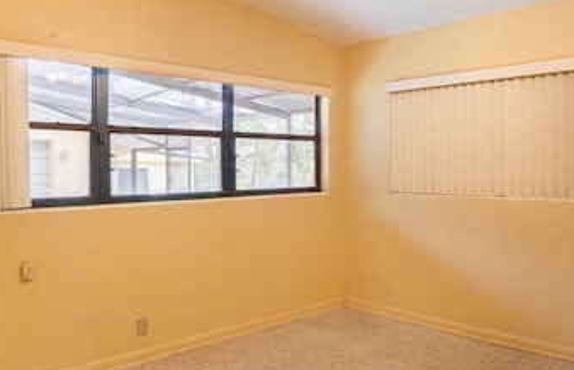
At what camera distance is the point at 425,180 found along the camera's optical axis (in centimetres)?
466

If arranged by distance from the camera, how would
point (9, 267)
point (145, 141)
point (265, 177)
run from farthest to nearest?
point (265, 177) > point (145, 141) > point (9, 267)

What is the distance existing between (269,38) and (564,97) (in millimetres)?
2415

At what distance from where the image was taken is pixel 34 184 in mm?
3709

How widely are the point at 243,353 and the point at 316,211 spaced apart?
159cm

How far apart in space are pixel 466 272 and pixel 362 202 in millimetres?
1285

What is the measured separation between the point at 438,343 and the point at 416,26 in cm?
258

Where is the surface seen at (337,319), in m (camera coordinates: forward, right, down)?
(4.90, 0.45, 1.20)

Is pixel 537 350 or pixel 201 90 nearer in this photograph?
pixel 537 350

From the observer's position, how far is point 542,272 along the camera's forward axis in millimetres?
3796

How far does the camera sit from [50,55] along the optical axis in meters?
3.68

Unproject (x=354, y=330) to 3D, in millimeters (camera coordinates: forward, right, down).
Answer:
(4568, 566, 1214)

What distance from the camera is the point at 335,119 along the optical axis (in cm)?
532

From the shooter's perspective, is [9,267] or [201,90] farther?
[201,90]

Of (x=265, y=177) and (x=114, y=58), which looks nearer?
(x=114, y=58)

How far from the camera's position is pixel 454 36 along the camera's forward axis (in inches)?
174

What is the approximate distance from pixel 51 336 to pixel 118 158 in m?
1.23

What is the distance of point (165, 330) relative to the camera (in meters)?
4.19

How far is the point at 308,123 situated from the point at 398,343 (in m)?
2.22

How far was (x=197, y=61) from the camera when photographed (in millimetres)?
4386

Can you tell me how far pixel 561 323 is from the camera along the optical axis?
3.67 metres

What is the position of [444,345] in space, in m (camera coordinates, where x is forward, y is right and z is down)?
(4.07, 1.20, 1.23)

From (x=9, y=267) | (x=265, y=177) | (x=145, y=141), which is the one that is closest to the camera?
(x=9, y=267)
